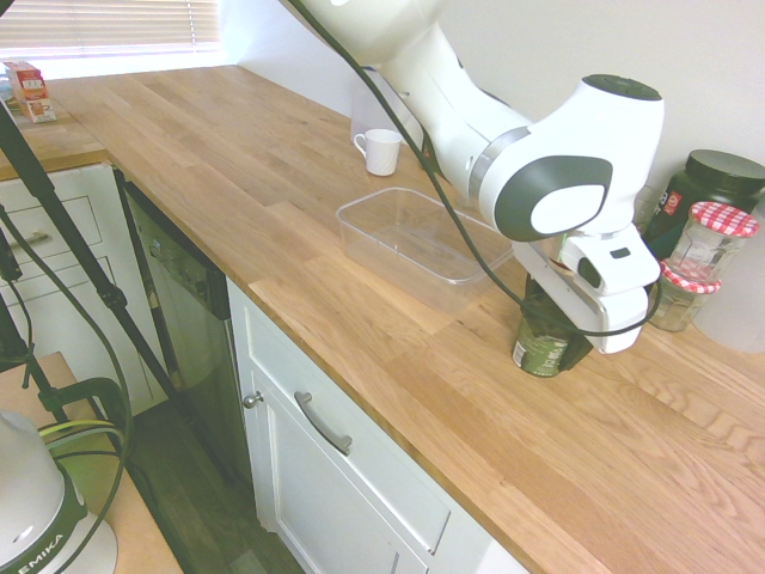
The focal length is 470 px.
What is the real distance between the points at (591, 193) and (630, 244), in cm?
10.8
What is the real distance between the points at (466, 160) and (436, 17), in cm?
16.1
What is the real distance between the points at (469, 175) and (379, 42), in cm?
17.9
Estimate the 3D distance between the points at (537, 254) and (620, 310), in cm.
13.8
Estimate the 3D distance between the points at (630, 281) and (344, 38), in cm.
33.6
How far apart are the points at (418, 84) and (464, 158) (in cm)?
7.7
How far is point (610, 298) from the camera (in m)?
0.455
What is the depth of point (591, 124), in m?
0.383
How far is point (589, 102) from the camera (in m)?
0.386
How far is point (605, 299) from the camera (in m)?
0.457
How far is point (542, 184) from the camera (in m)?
0.375
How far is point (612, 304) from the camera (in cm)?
45.3
